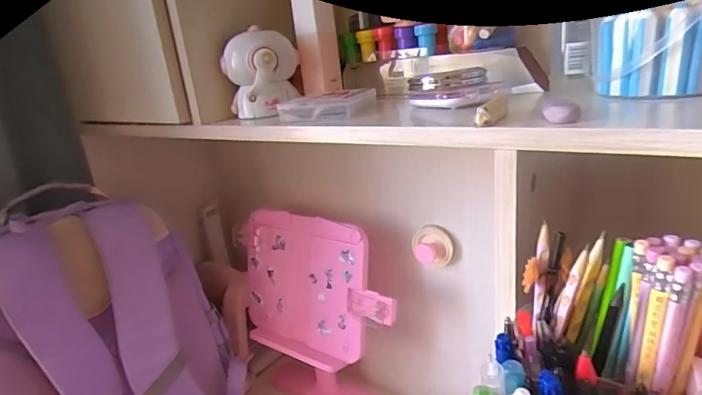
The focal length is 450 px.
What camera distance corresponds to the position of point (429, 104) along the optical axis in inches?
15.70

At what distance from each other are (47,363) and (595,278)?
0.615 meters

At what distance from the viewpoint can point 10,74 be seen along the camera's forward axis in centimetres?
65.2

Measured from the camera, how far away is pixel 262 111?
0.481 metres

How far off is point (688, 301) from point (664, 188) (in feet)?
0.864

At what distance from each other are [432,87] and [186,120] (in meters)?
0.268

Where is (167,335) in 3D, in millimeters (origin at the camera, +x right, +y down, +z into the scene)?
(-243, 184, 595)

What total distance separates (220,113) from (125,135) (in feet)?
1.077

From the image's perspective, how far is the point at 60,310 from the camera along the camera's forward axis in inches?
22.03

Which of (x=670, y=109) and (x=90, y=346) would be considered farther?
(x=90, y=346)

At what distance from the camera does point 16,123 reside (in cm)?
64.6

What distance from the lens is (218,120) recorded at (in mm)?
499

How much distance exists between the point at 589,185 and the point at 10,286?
642mm

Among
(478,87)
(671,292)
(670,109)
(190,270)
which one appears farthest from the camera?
(190,270)

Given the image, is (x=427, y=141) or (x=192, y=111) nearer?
(x=427, y=141)

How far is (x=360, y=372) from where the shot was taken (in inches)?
28.83

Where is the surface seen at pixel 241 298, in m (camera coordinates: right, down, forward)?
(-0.187, 0.174, 0.769)

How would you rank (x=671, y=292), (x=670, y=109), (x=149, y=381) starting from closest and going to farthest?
(x=671, y=292) → (x=670, y=109) → (x=149, y=381)

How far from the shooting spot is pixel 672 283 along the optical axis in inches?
8.61

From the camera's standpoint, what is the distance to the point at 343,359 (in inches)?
24.57

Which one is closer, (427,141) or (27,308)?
(427,141)

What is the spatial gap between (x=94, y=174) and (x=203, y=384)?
0.354m

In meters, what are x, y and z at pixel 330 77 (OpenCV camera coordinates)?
(-0.023, -0.139, 0.517)
